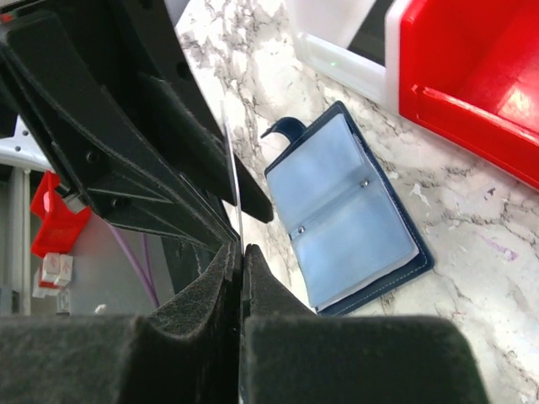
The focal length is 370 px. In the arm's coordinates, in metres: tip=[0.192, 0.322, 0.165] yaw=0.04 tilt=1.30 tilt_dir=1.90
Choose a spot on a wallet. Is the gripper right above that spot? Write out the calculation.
Wallet: at (363, 252)
Where the gripper would land: (403, 274)
Gap right in the image ≈ -0.027 m
Gap up in the image ≈ 0.018 m
Image right, in the arm's axes = (cos(yaw), sin(yaw)) = (cos(0.04), sin(0.04)) = (0.999, 0.040)
Image up, in the arm's axes = (-sin(yaw), cos(yaw)) = (-0.040, 0.999)
Move = gap right · image right + gap up · image up = -0.027 · (0.999, 0.040) + 0.018 · (-0.040, 0.999) = (-0.028, 0.017) m
New position = tip + move = (0.192, 0.322) + (-0.028, 0.017) = (0.164, 0.339) m
Length of the move = √((-0.028)² + 0.017²) = 0.033 m
Lined up (within 0.02 m)? 0.033 ≥ 0.02, so no
